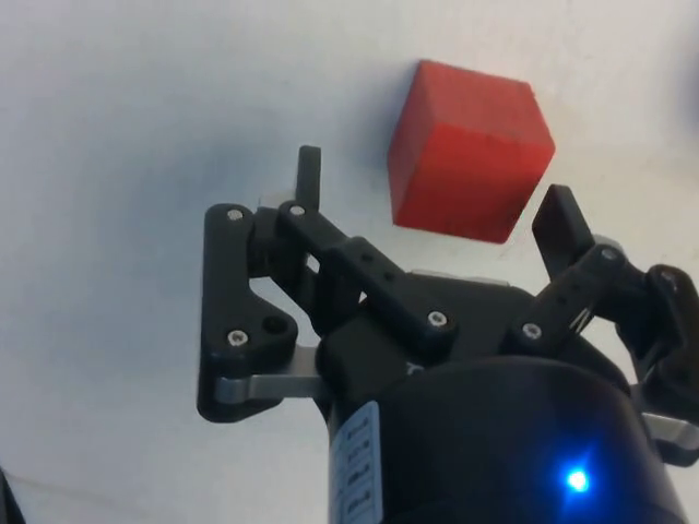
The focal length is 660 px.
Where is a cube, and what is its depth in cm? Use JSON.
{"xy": [469, 150], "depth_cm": 24.3}
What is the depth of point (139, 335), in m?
0.384
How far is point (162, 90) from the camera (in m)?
0.282
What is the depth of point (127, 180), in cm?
31.2
